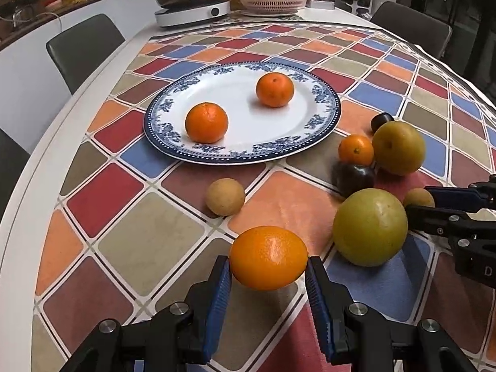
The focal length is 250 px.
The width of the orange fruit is 3.5 centimetres.
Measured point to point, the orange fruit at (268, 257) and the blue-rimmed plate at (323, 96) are 22.1 centimetres apart.
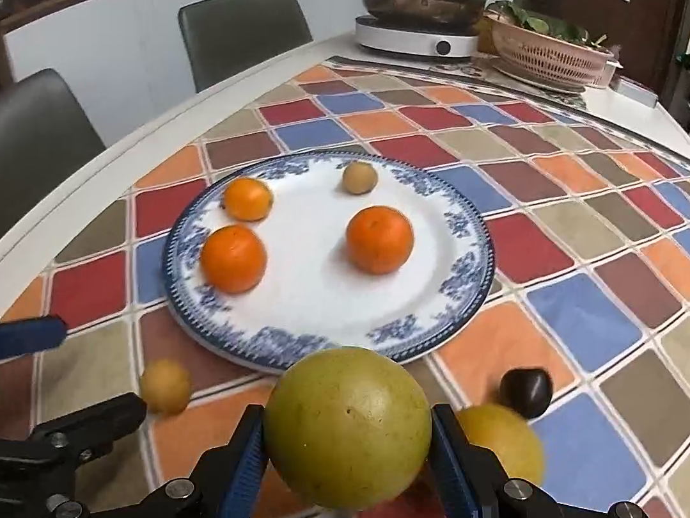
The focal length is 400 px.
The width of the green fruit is 4.4 centimetres.
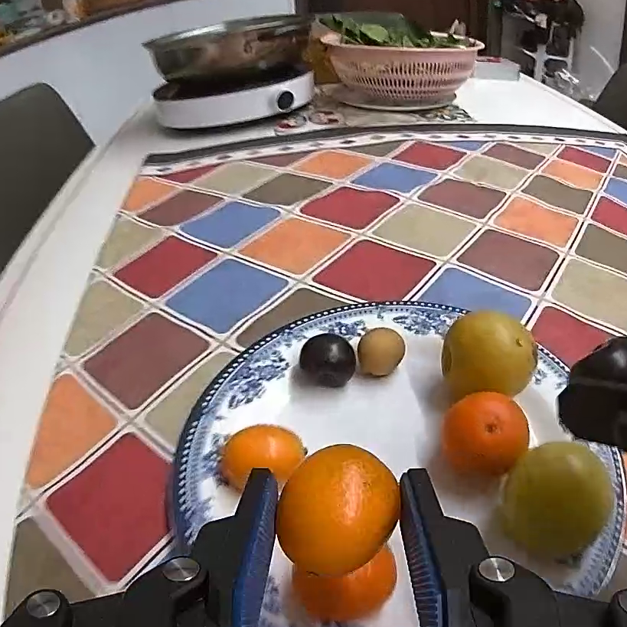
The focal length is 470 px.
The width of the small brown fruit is 2.6 centimetres.
